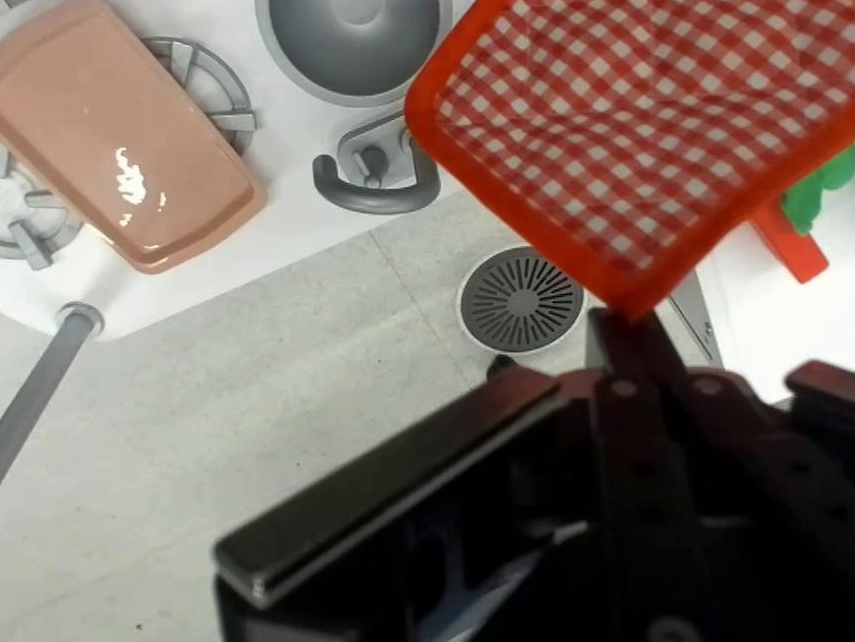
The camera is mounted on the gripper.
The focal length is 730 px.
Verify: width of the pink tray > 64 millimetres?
Yes
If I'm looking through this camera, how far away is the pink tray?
Around 621 millimetres
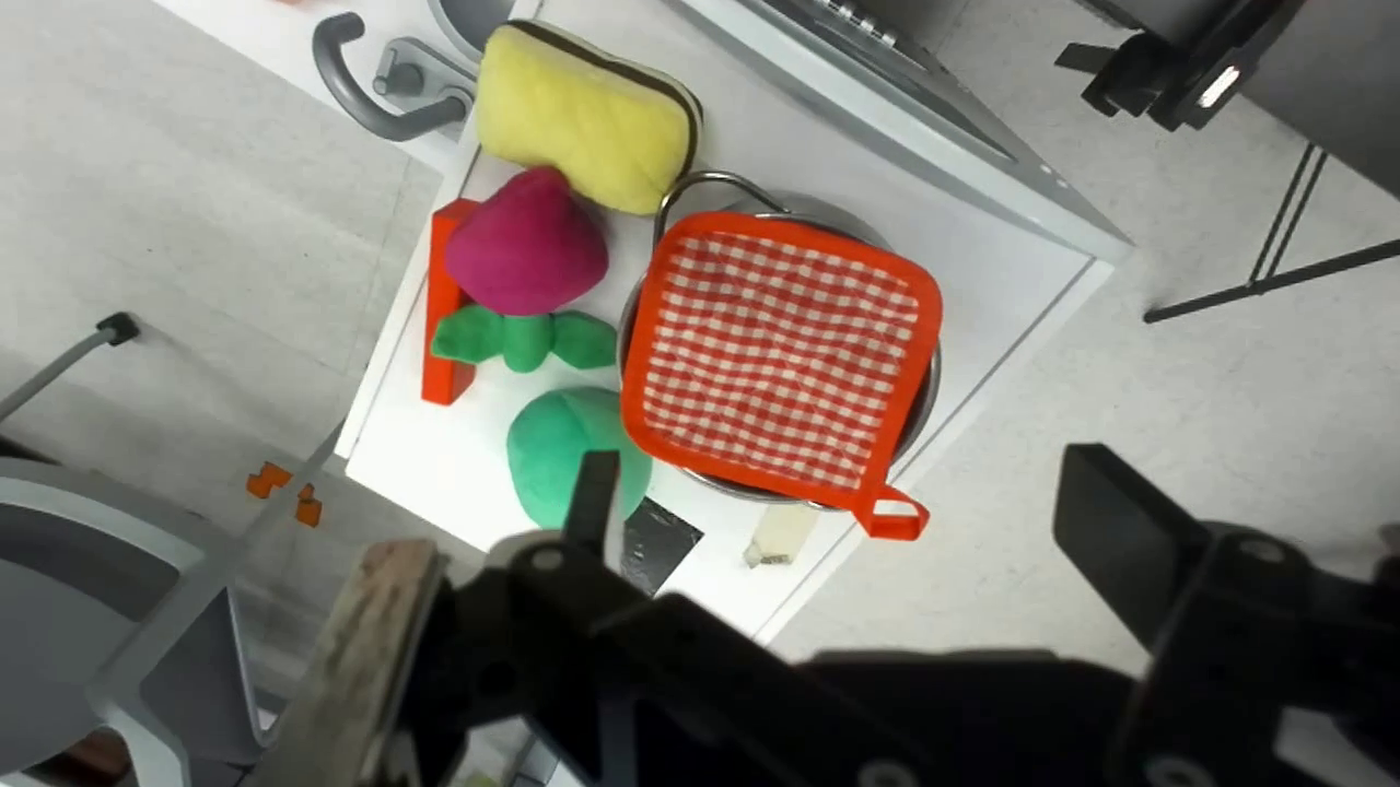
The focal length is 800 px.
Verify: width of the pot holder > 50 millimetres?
Yes
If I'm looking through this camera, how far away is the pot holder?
Around 304 millimetres
